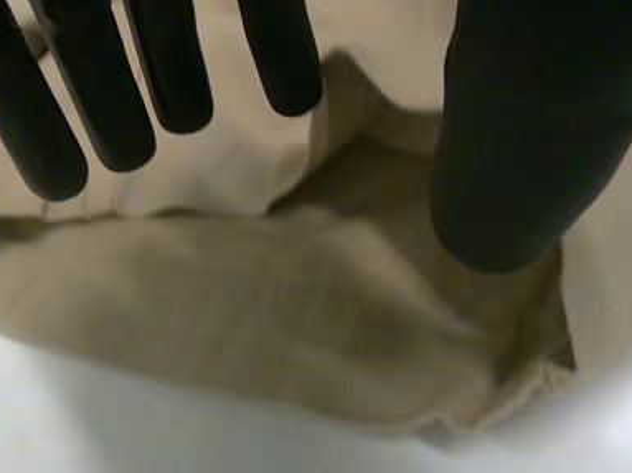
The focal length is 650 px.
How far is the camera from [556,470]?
5.09 inches

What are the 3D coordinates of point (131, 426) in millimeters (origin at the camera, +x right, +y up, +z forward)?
(-46, -47, 159)

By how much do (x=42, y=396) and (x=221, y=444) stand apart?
6.1 centimetres

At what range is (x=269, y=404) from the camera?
0.152m

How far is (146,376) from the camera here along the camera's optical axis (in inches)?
6.56

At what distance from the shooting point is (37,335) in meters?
0.190

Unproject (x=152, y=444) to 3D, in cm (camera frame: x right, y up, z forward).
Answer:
(-3.9, -5.0, 15.3)

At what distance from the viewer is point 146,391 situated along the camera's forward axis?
16.4 centimetres

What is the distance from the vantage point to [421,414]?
0.455ft

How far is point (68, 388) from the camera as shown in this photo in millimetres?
173

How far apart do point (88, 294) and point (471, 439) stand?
12.0 centimetres

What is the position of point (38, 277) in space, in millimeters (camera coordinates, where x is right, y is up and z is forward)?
(-91, -14, 205)

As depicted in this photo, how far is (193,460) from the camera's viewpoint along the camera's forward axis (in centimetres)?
14.7

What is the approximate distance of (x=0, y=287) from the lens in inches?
8.17
